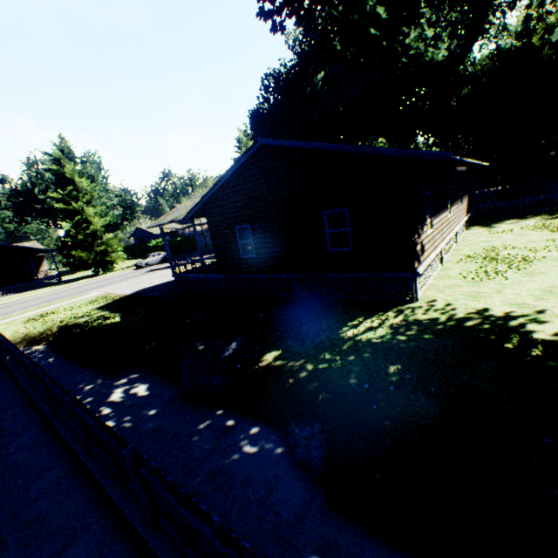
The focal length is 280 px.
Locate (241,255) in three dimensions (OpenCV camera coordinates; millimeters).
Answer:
(-1884, -1175, 14188)

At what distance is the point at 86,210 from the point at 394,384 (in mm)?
43906

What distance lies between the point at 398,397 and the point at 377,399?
0.40m

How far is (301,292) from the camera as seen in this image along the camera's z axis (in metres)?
12.6

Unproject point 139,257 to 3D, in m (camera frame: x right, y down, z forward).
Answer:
(-30.76, -4.73, 61.72)

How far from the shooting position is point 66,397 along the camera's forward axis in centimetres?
508

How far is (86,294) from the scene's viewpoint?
79.6 feet

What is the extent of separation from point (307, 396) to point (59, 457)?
637cm

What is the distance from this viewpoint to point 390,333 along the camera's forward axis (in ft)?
25.8

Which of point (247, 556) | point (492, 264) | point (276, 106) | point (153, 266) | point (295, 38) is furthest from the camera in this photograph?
point (295, 38)

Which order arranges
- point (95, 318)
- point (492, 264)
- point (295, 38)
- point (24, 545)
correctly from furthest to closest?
point (295, 38) > point (95, 318) > point (492, 264) > point (24, 545)

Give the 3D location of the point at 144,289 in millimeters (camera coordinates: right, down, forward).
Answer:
(-10479, 848, 21703)

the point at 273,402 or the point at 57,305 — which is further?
the point at 57,305

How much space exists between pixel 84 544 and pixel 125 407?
4.01 meters

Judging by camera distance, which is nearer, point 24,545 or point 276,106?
point 24,545

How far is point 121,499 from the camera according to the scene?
4.32 metres

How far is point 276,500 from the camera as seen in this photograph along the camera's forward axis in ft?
16.0

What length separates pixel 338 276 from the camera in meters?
11.2

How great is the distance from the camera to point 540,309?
7613mm

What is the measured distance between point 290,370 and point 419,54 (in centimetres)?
1418

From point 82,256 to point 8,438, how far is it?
1362 inches

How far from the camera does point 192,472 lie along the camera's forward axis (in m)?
5.75

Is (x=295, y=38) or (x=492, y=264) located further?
(x=295, y=38)
